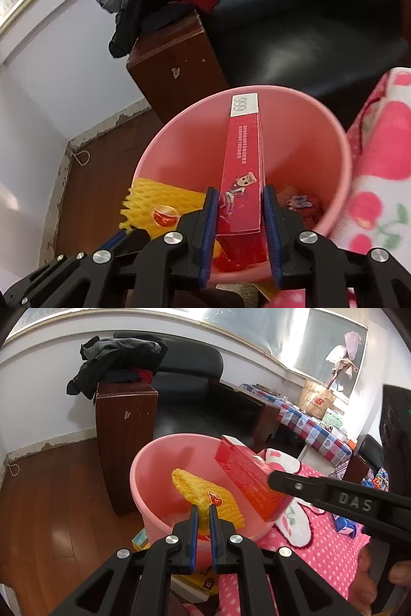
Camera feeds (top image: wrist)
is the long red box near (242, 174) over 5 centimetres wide Nope
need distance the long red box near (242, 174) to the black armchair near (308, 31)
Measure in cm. 70.2
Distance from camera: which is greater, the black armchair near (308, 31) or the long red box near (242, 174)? black armchair
